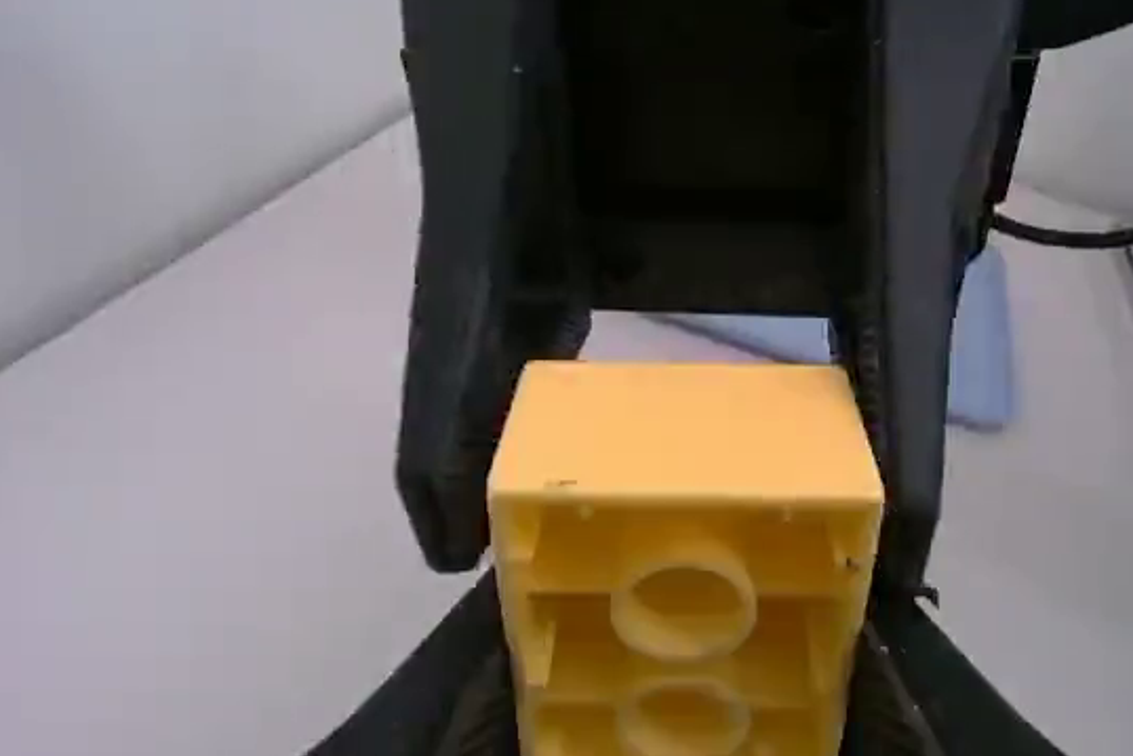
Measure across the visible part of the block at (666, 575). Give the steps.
True size ~ 3.2 cm
Opposite edges: (498, 575), (870, 575)
Apparent size = 870 - 498 = 372 px
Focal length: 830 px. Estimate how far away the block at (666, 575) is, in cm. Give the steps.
Depth = focal length * true size / apparent size = 830 * 3.2 / 372 = 7.1 cm
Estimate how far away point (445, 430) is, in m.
0.075
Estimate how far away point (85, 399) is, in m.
0.417
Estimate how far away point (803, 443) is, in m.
0.072
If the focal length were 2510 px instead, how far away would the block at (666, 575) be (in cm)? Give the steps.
Depth = focal length * true size / apparent size = 2510 * 3.2 / 372 = 21.6 cm
